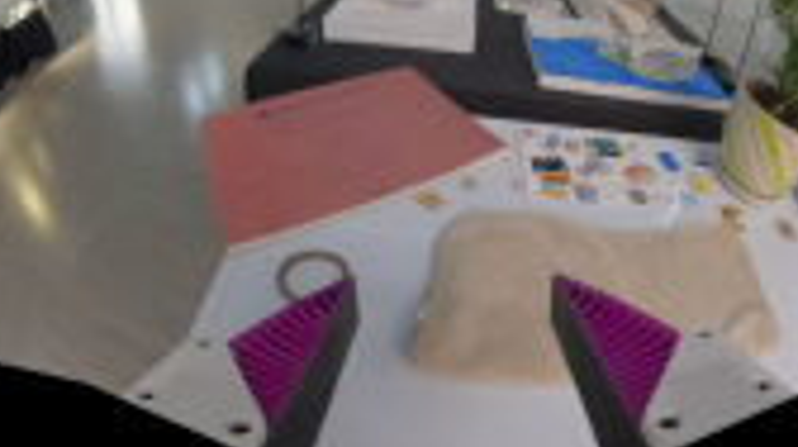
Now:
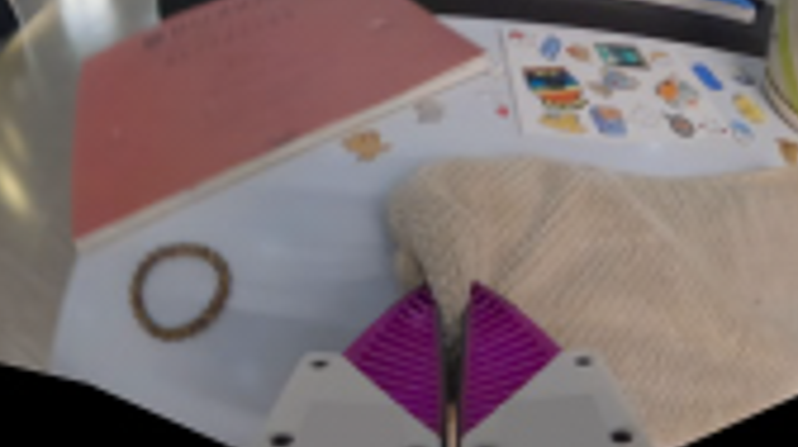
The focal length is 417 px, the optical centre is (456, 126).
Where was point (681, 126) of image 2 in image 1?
[638, 197]
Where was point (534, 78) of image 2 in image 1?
[538, 164]
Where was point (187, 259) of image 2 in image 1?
[317, 260]
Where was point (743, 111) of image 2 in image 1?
[693, 186]
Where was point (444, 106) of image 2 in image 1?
[478, 180]
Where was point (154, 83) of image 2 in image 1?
[274, 147]
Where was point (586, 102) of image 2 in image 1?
[571, 180]
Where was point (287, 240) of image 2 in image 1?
[384, 252]
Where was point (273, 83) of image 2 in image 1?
[366, 157]
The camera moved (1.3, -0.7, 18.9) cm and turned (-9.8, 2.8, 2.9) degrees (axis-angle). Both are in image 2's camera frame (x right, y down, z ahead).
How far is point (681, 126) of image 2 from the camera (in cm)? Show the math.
In image 1: (638, 197)
Lens distortion: too large to triangulate
Depth by eye ≈ 34.4 cm
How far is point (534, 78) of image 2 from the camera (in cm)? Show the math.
In image 1: (538, 164)
Lens distortion: small
With the camera's turn undone = (538, 164) rotated by (9.8, -2.8, -2.9) degrees = (517, 89)
Shift in x = 517 − 534 = -17 px
Pixels from centre = 517 − 456 = 61 px
Depth = (focal length × move right − pixels from centre × move ahead) / shift = (417 × 1.3 − 61 × 18.9) / (-17) = (542.1 − 1152.9) / (-17) = -610.8 / (-17) = 35.9 cm
